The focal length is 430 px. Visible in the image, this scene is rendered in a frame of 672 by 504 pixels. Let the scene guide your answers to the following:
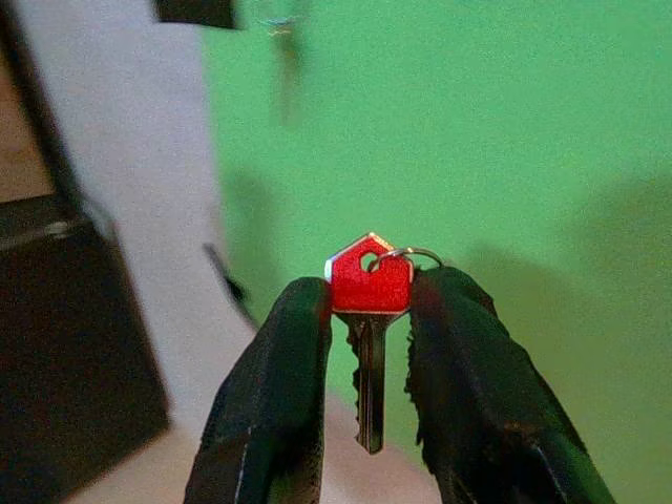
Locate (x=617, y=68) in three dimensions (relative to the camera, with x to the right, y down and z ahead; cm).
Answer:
(8.1, -5.2, 12.2)

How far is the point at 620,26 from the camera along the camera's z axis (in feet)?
0.388

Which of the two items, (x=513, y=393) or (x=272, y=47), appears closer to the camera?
(x=513, y=393)

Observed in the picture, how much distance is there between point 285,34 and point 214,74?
82 millimetres

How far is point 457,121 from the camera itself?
16.3cm

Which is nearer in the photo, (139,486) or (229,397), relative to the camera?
(229,397)

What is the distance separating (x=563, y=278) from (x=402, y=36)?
0.365ft

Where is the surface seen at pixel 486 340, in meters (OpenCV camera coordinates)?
(0.025, 0.016, 0.071)

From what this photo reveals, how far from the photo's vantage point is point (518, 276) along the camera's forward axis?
0.169m

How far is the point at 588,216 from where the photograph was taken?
5.59 inches

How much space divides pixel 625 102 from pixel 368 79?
0.099 metres

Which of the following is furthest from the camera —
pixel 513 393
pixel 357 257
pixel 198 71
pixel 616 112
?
pixel 198 71

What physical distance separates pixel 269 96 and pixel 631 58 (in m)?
0.173

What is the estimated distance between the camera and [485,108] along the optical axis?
6.04 inches

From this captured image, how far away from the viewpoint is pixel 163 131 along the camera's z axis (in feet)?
1.216

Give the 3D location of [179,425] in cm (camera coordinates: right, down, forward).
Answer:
(-31.0, 35.0, 83.7)

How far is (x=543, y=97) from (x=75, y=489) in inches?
38.90

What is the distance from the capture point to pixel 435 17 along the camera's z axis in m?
0.154

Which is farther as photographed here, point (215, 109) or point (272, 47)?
point (215, 109)

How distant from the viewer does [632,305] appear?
5.58 inches

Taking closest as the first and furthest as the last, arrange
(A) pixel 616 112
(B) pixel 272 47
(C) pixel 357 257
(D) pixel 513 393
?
(D) pixel 513 393, (C) pixel 357 257, (A) pixel 616 112, (B) pixel 272 47

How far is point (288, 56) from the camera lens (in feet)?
0.708

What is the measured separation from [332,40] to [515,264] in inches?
4.98
